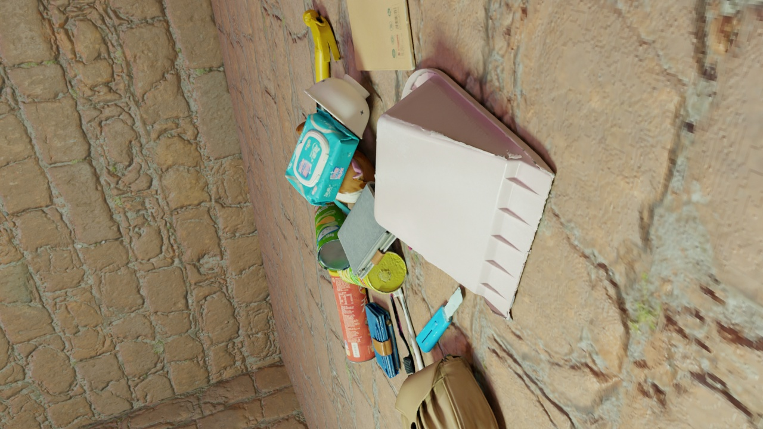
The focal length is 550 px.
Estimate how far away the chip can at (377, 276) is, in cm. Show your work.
Edges: (342, 280), (401, 257)
True size parallel to the image plane: about 11.6 cm
Size in pixels = sqrt((401 - 342)^2 + (280 - 257)^2) = 63 px
Distance from the camera = focal length * true size / size in pixels = 550 * 11.6 / 63 = 101.3 cm
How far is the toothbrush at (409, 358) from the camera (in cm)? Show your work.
Edges: (391, 293), (410, 374)
True size parallel to the image plane: about 14.6 cm
Size in pixels = sqrt((410 - 391)^2 + (374 - 293)^2) = 83 px
Distance from the camera = focal length * true size / size in pixels = 550 * 14.6 / 83 = 96.7 cm
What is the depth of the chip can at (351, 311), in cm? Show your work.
Edges: (335, 272), (354, 362)
True size parallel to the image plane: about 20.0 cm
Size in pixels = sqrt((354 - 335)^2 + (362 - 272)^2) = 92 px
Distance from the camera = focal length * true size / size in pixels = 550 * 20.0 / 92 = 119.6 cm
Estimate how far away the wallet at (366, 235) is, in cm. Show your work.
Edges: (373, 182), (360, 277)
True size parallel to the image plane: about 15.1 cm
Size in pixels = sqrt((373 - 360)^2 + (277 - 182)^2) = 96 px
Distance from the camera = focal length * true size / size in pixels = 550 * 15.1 / 96 = 86.5 cm
